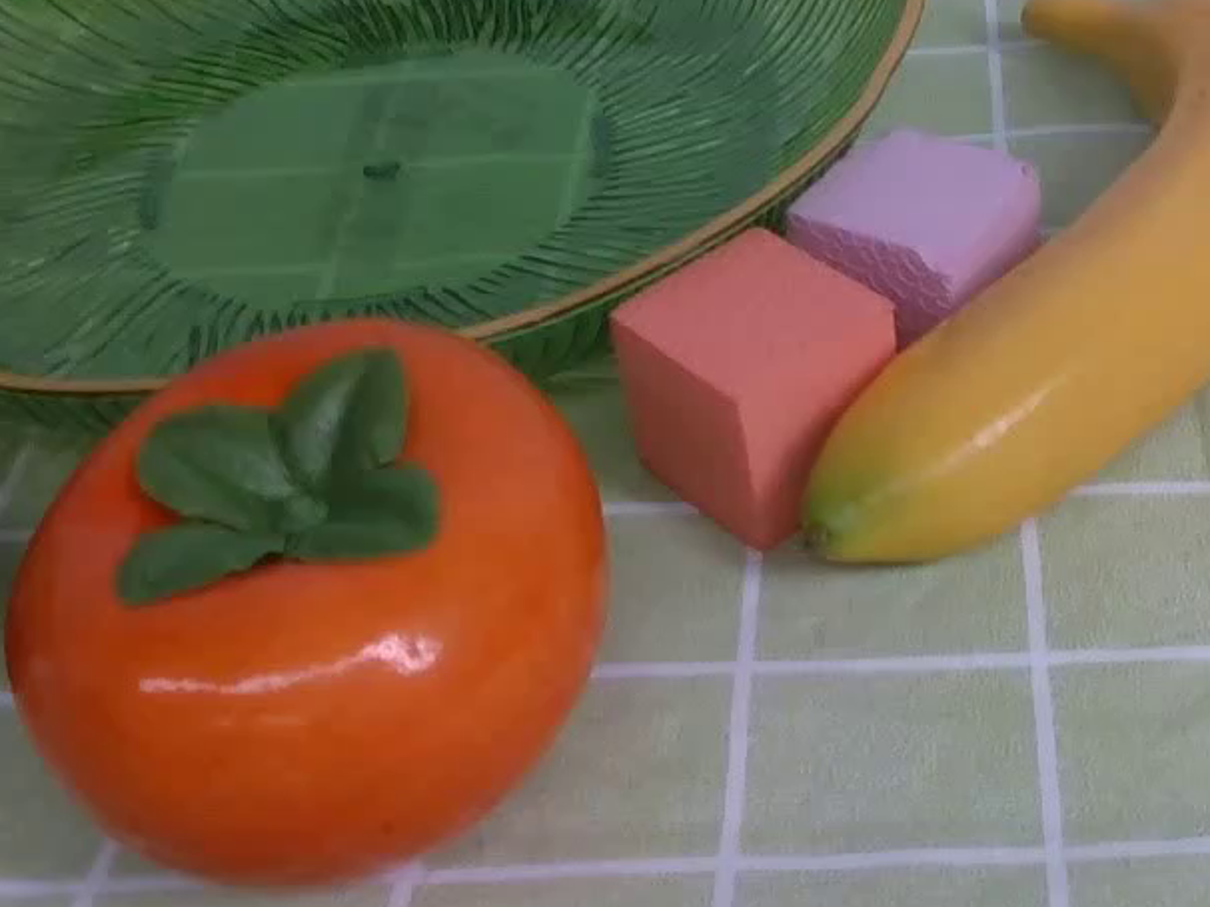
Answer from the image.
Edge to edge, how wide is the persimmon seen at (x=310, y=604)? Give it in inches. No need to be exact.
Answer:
3
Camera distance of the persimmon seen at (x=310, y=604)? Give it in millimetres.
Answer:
232
